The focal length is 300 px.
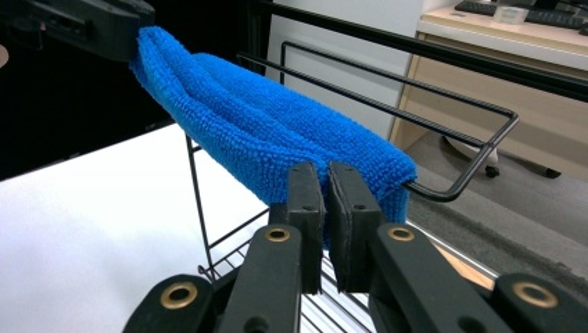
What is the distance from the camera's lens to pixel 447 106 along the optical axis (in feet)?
4.254

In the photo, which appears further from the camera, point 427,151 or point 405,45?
point 427,151

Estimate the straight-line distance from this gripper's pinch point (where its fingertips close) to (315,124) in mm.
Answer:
26

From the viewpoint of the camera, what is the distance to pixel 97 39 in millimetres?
146

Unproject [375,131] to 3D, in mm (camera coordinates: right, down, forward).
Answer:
(422, -181, 1556)

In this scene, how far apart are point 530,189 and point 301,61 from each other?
1375mm

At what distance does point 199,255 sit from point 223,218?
7.1 cm

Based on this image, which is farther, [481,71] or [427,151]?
[427,151]

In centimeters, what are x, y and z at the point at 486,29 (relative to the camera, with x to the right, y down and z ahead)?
(68.8, -48.7, 106.7)

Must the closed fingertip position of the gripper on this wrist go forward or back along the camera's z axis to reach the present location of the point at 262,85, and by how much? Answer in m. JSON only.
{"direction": "forward", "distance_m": 0.051}

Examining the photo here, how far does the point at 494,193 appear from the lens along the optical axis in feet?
4.845

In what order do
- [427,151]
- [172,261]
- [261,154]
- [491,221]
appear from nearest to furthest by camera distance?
[261,154]
[172,261]
[491,221]
[427,151]

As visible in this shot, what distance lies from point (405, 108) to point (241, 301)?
5.017ft

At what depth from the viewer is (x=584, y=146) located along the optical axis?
1.027m

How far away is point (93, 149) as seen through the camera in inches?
59.15

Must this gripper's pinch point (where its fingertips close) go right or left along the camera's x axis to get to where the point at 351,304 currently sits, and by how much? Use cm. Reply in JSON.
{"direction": "right", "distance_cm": 5.9}

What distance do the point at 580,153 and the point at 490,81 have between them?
38.6cm

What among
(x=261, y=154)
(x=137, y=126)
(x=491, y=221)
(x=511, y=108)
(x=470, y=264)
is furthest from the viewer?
(x=137, y=126)

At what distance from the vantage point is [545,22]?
1126mm

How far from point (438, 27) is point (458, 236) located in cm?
84.5

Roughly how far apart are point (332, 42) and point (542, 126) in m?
0.971

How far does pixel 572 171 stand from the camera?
1.076 metres

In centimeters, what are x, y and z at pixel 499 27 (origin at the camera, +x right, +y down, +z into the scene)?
(74.1, -49.9, 107.3)

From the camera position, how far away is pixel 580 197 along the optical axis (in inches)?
58.26

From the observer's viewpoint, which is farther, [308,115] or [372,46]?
[372,46]

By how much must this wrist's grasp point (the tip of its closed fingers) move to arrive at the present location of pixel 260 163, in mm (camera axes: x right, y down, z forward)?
(-22, -8, 3)

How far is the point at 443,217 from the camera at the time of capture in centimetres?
134.3
